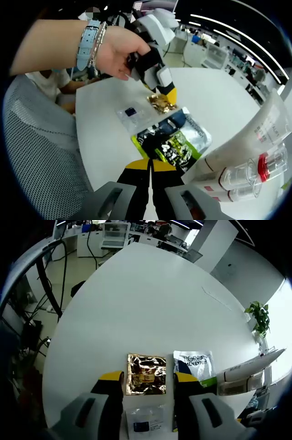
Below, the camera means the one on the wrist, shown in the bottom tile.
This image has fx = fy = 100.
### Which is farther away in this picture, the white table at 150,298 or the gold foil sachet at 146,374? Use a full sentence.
Between the gold foil sachet at 146,374 and the white table at 150,298, the one that lies farther from the camera is the white table.

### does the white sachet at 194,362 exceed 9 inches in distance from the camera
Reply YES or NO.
NO

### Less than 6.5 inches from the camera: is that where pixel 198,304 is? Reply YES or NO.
NO

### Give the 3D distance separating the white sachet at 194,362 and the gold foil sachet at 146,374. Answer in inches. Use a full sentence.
The straight-line distance between the white sachet at 194,362 and the gold foil sachet at 146,374 is 3.8 inches.

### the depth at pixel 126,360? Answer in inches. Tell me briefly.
Looking through the camera, pixel 126,360 is about 5.5 inches away.

